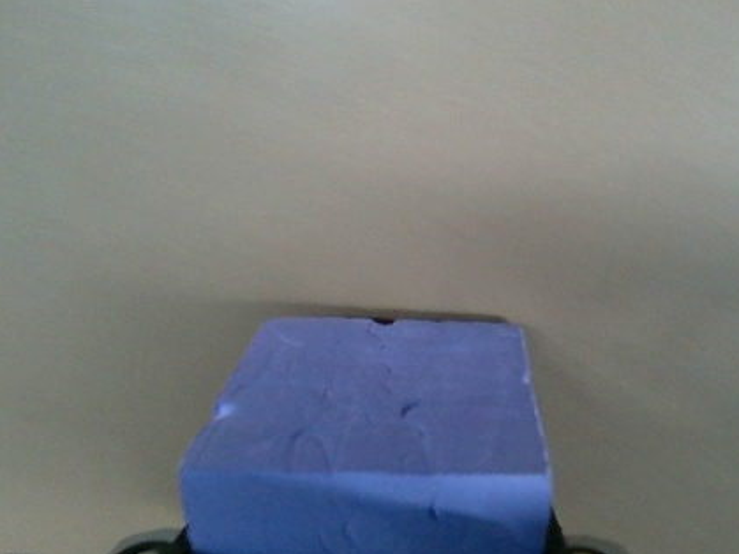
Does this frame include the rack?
no

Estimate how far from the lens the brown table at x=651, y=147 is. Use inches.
5.8

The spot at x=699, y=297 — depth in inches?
6.1

